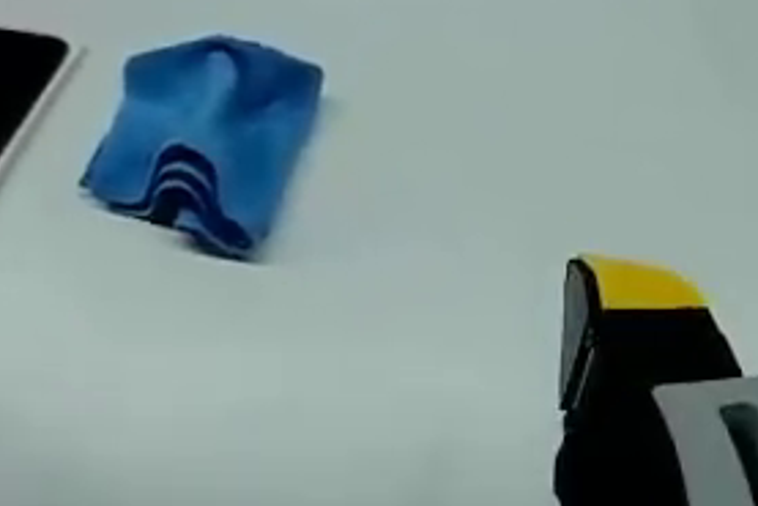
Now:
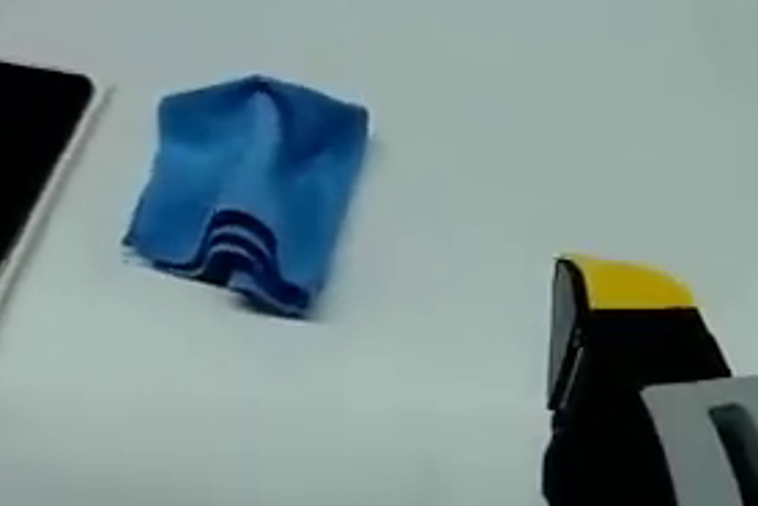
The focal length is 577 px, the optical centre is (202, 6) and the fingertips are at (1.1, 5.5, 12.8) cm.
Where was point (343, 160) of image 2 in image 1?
[295, 111]
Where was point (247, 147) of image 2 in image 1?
[201, 99]
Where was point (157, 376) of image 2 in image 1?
[103, 310]
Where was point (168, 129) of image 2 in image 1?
[132, 85]
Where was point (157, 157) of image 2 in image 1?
[119, 109]
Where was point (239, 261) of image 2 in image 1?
[184, 198]
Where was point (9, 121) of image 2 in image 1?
out of view
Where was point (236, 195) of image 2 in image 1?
[186, 137]
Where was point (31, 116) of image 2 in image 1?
[7, 74]
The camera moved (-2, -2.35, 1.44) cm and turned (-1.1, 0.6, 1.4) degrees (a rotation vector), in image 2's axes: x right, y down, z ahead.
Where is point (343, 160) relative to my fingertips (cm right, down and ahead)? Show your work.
Match in image 1: (295, 111)
Lens distortion: small
With the camera's turn undone = (295, 111) rotated by (1.1, -0.6, -1.4) degrees = (291, 97)
Shift in y = 97 - 160 = -63 px
Pixels from centre = 97 - 6 = 91 px
Depth = (focal length · move down - pixels from centre · move ahead) / shift = (577 · (-2.35) - 91 · 1.44) / (-63) = (-1355.95 - 131.04) / (-63) = -1486.99 / (-63) = 23.6 cm
Right of the camera ≈ 6.0 cm
Down from the camera ≈ 6.6 cm
Offset = (right, down, depth) - fingertips = (6.0, 6.6, 23.6) - (1.1, 5.5, 12.8) = (4.9, 1.1, 10.8) cm
Between the fingers? no
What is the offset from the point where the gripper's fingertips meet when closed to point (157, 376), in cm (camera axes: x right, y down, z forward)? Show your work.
Match in image 1: (103, 310)
Lens distortion: too large to triangulate
Depth by eye ≈ 18.1 cm
Right of the camera ≈ -1.7 cm
Down from the camera ≈ 13.7 cm
Offset = (right, down, depth) - fingertips = (-1.7, 13.7, 18.1) - (1.1, 5.5, 12.8) = (-2.8, 8.2, 5.3) cm
Between the fingers? no
